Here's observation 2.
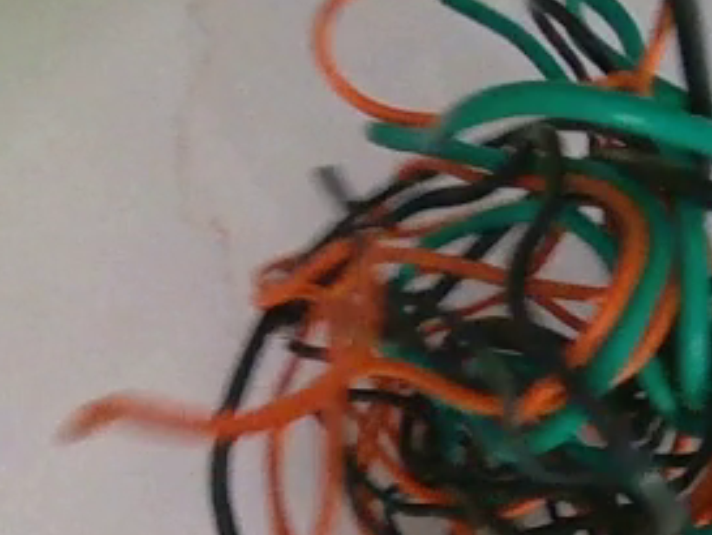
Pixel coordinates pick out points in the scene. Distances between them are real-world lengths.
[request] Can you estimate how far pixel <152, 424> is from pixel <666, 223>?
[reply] 10.1 cm.
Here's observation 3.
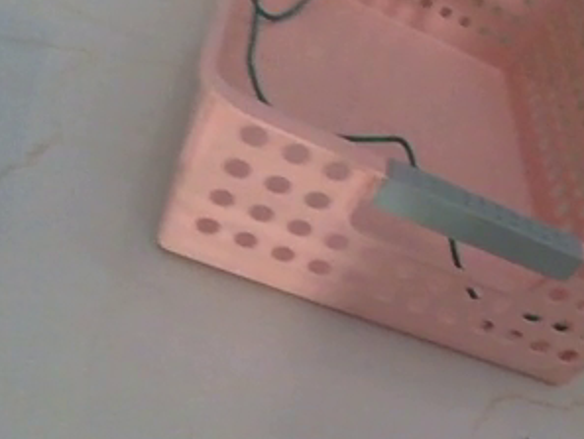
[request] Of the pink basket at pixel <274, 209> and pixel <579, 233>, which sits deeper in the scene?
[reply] Pixel <579, 233>.
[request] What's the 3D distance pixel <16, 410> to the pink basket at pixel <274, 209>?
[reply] 10.2 cm.
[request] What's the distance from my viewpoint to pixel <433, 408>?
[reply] 29.8 cm.
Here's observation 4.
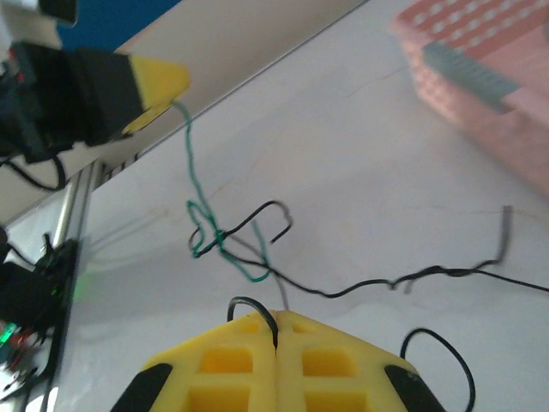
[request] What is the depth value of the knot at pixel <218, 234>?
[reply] 33.9 cm.
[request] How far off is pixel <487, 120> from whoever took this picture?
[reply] 21.8 cm.
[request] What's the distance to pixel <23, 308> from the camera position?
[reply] 36.3 cm.
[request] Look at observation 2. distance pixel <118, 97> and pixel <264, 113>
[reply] 3.0 cm.
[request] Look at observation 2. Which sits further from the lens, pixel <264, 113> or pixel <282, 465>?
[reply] Pixel <264, 113>.
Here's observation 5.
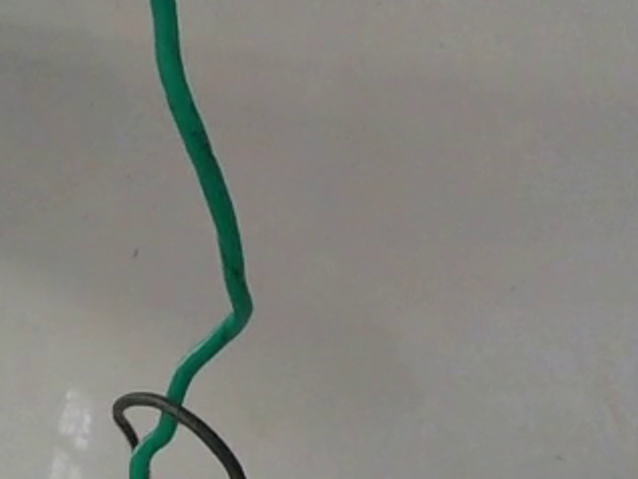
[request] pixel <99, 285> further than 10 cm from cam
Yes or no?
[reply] Yes.
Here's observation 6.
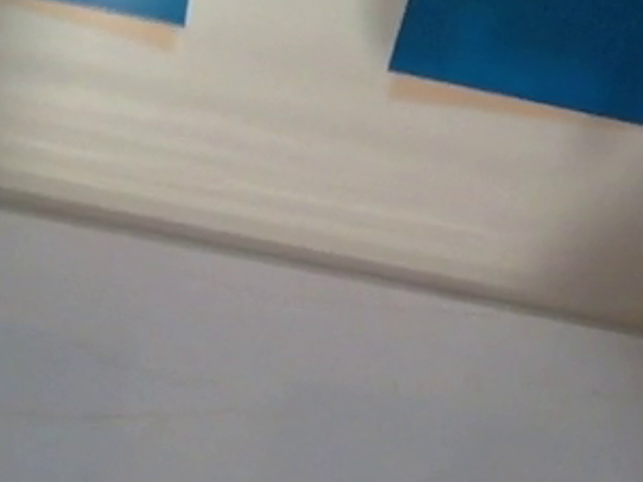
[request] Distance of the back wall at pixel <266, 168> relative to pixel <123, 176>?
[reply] 9.4 cm.
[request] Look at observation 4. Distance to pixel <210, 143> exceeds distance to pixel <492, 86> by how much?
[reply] 28.3 cm.
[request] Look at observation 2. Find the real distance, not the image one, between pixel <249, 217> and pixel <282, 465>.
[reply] 4.8 cm.
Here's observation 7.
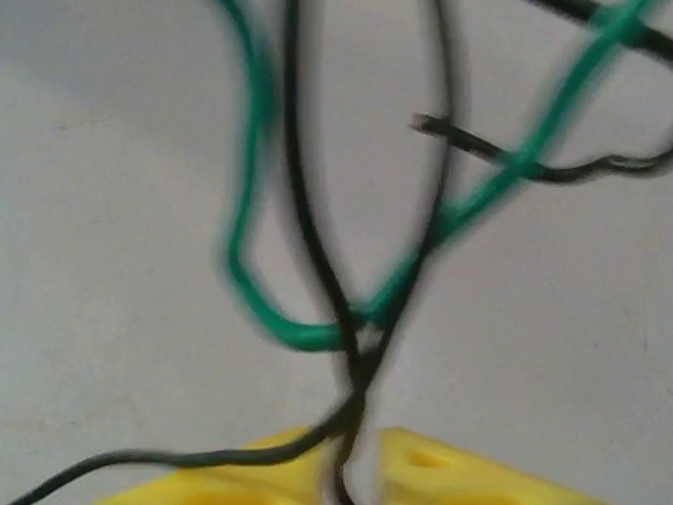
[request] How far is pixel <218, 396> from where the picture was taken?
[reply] 13.8 cm.
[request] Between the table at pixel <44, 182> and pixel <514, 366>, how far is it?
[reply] 13.3 cm.
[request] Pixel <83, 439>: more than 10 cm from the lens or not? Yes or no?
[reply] Yes.
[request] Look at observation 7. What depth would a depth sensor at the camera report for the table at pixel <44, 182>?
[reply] 15.6 cm.
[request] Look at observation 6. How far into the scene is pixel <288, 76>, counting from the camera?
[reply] 51.4 cm.
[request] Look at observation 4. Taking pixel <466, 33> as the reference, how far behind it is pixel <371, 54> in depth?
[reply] 12.0 cm.
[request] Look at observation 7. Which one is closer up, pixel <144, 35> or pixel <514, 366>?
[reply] Pixel <514, 366>.
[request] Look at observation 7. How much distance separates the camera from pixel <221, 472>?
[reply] 7.6 cm.
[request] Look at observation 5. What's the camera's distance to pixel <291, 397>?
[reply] 18.2 cm.
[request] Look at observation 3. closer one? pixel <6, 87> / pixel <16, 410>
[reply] Pixel <16, 410>.
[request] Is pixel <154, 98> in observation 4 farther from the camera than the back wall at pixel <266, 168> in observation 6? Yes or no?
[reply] No.
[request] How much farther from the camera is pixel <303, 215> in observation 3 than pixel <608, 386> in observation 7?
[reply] 11.3 cm.
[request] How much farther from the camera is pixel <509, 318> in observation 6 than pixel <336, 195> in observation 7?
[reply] 37.6 cm.
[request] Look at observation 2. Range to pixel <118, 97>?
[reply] 20.7 cm.
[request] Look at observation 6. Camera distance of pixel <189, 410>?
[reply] 40.7 cm.
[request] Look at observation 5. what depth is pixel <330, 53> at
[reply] 23.5 cm.
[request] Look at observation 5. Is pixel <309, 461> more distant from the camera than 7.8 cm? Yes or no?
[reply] Yes.
